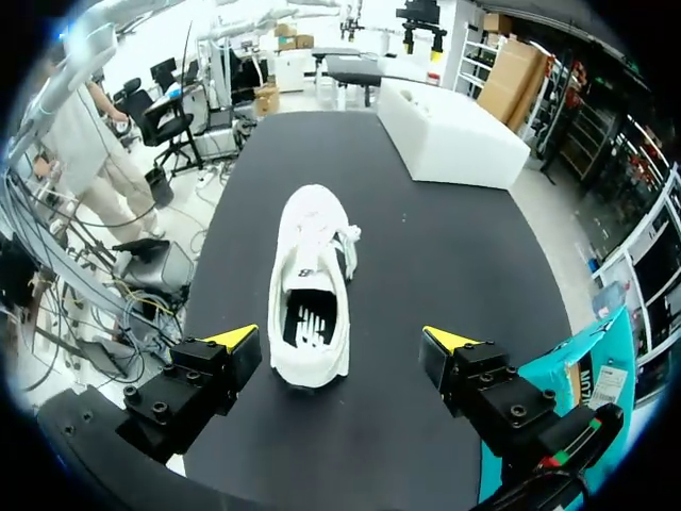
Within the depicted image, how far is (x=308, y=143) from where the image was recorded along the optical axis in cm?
52.1

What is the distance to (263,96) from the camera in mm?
2180

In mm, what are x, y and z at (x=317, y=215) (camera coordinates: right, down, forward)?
(-29, -42, 265)

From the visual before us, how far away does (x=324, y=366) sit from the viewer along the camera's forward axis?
0.183m

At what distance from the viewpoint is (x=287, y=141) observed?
20.81 inches

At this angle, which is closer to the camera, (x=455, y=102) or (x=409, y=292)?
(x=409, y=292)

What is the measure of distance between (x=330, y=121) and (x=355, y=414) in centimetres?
70.2

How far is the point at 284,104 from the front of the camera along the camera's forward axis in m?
2.475

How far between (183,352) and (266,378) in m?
0.208

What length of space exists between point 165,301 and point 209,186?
1060mm

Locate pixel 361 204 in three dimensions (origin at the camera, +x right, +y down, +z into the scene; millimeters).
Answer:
(35, -84, 401)

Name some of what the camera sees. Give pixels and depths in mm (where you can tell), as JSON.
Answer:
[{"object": "sneaker", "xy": [308, 282], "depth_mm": 205}, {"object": "teal box", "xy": [564, 374]}]

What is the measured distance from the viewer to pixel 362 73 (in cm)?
113.7

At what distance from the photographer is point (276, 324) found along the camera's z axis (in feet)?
0.656

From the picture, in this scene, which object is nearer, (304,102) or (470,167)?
(470,167)

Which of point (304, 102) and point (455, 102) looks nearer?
point (455, 102)

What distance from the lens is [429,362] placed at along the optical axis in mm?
91

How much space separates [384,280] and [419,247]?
8.9 cm
